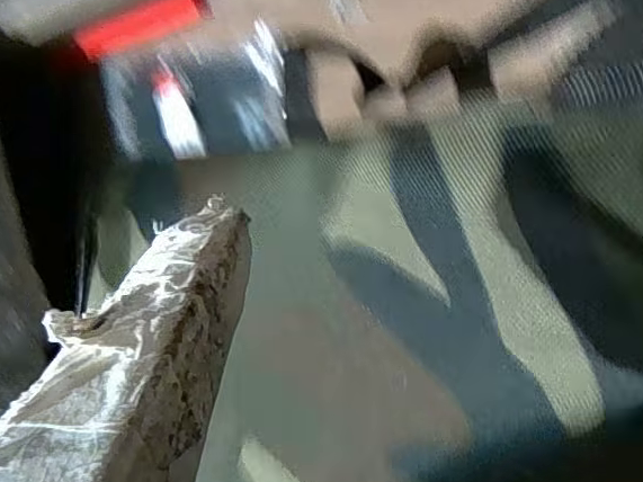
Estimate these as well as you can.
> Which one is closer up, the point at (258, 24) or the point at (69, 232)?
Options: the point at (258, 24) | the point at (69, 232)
the point at (258, 24)
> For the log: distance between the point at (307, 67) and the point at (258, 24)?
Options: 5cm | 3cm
5cm
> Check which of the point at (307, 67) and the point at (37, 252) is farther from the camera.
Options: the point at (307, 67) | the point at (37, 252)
the point at (37, 252)
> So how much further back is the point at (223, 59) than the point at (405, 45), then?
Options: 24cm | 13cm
13cm
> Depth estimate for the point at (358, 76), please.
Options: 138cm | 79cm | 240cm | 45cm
45cm
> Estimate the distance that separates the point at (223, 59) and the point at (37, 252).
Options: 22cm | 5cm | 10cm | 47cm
22cm
